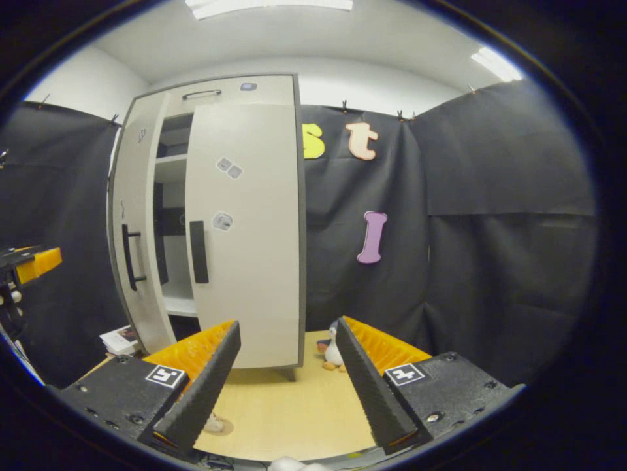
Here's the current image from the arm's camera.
What's the distance to the point at (362, 97) from the camera position?
A. 1.07 m B. 1.87 m C. 0.35 m D. 0.61 m
A
What's the distance to the point at (166, 243) from the camera position?
A. 0.30 m B. 0.64 m
B
What's the distance to the point at (255, 288) from the camera position?
A. 0.18 m B. 0.12 m C. 0.29 m D. 0.45 m
D
What's the distance to the point at (219, 118) from the camera position?
A. 0.38 m B. 0.23 m
A
